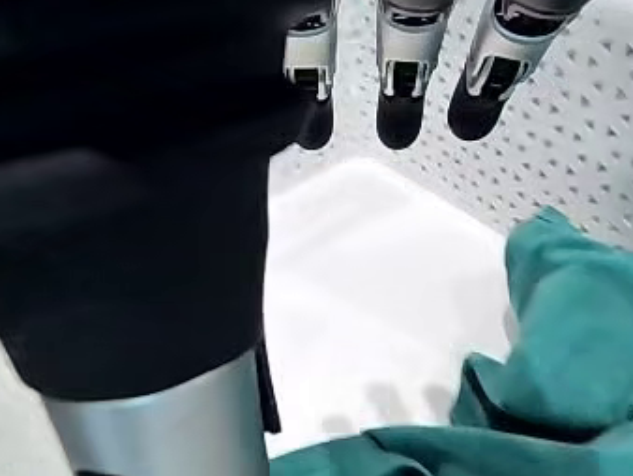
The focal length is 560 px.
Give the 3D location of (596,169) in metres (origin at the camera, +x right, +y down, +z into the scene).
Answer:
(0.121, -0.029, 0.249)

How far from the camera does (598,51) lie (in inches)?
8.83

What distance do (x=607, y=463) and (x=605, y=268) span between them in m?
0.08

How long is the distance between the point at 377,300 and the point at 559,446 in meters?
0.17

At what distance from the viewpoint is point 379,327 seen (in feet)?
1.01

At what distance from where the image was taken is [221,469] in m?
0.07

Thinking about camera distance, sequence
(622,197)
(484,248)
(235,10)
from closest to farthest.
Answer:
(235,10), (622,197), (484,248)

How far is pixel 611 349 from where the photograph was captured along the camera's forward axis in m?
0.18

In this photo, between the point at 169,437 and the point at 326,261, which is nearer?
the point at 169,437

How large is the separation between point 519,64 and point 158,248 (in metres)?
0.11

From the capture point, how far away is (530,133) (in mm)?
270

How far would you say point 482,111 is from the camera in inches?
6.25

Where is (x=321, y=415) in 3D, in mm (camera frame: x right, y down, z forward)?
(2, 90, 283)

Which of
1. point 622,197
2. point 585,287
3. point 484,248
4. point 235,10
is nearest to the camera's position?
point 235,10

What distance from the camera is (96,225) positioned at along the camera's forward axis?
2.07 inches

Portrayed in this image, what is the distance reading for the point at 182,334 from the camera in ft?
0.20

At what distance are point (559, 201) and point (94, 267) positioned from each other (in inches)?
10.09

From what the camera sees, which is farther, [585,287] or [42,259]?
[585,287]

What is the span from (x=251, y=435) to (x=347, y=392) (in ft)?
0.74

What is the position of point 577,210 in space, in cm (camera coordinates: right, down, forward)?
(12.1, -1.2, 26.5)

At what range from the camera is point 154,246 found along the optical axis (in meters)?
0.06

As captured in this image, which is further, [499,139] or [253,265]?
[499,139]
